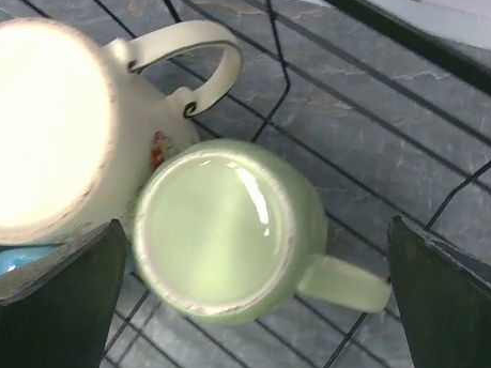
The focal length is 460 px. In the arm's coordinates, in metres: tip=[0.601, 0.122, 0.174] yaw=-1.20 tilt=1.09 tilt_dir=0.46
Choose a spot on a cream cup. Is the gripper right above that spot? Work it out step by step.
Cream cup: pixel (22, 129)
Where the gripper would land: (273, 239)
Gap right in the picture: about -0.105 m
Gap up in the picture: about 0.046 m
Picture right, in the arm's axes = (cos(yaw), sin(yaw)) = (cos(-1.20), sin(-1.20)) = (0.362, -0.932)
Picture up, in the arm's axes = (-sin(yaw), cos(yaw)) = (0.932, 0.362)
Move = gap right * picture right + gap up * picture up = -0.105 * (0.362, -0.932) + 0.046 * (0.932, 0.362) = (0.005, 0.115) m
Goal = tip + move = (0.601, 0.122) + (0.005, 0.115) = (0.606, 0.237) m
Length of the move = sqrt(0.005^2 + 0.115^2) = 0.115 m
Lined up (within 0.02 m)? 0.115 >= 0.02, so no
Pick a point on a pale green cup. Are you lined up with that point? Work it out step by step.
Pale green cup: pixel (229, 231)
Where the gripper would land: (273, 239)
Gap right in the picture: about -0.019 m
Gap up in the picture: about 0.003 m
Picture right, in the arm's axes = (cos(yaw), sin(yaw)) = (cos(-1.20), sin(-1.20)) = (0.362, -0.932)
Picture up, in the arm's axes = (-sin(yaw), cos(yaw)) = (0.932, 0.362)
Move = gap right * picture right + gap up * picture up = -0.019 * (0.362, -0.932) + 0.003 * (0.932, 0.362) = (-0.004, 0.019) m
Goal = tip + move = (0.601, 0.122) + (-0.004, 0.019) = (0.597, 0.141) m
Length of the move = sqrt((-0.004)^2 + 0.019^2) = 0.019 m
Lined up (within 0.02 m)? 0.019 < 0.02, so yes
